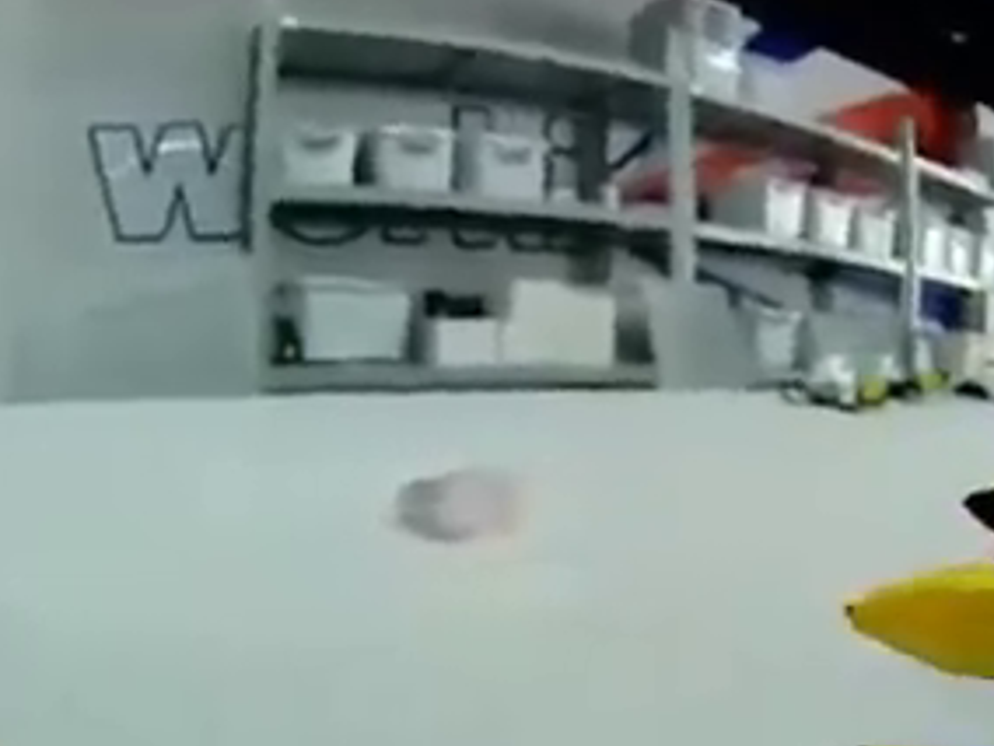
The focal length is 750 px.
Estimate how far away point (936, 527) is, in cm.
43.3
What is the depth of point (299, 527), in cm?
45.3
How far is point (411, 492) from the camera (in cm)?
47.1
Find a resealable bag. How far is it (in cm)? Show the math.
Location: (463, 506)
Edges: (397, 517), (518, 496)
Apparent span = sqrt((518 - 397)^2 + (517 - 496)^2) = 123 px
Physical span ≈ 7.6 cm
Depth = focal length * physical span / apparent span = 750 * 7.6 / 123 = 46.3 cm
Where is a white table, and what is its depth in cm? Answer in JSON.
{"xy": [337, 716], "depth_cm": 23.4}
